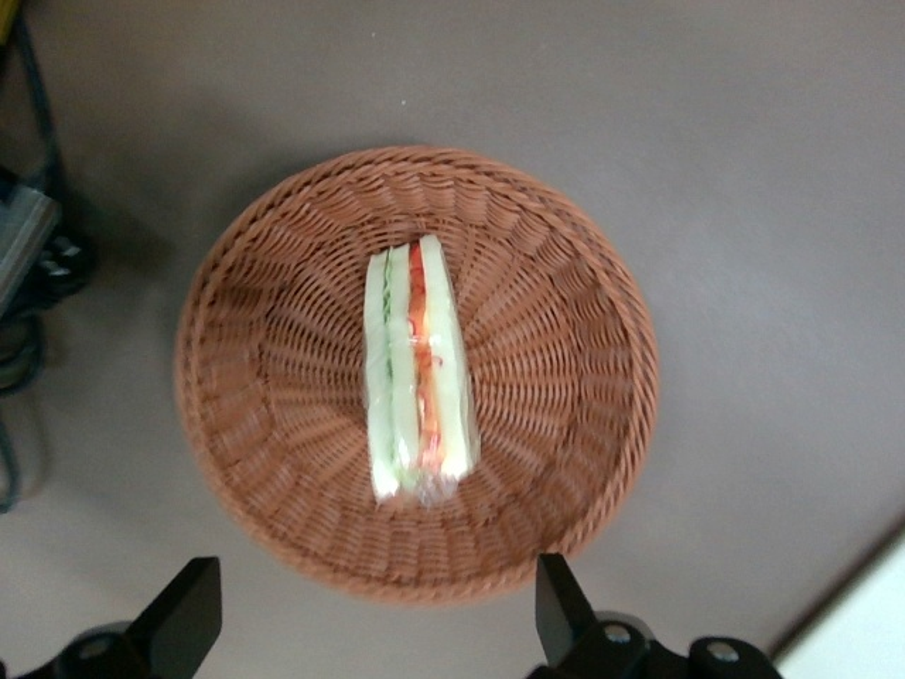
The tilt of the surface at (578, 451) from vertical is 31°.
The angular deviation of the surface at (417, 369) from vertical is 49°.
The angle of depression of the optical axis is 76°.
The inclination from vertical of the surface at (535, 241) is 30°.
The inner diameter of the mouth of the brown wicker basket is 27.2 centimeters.
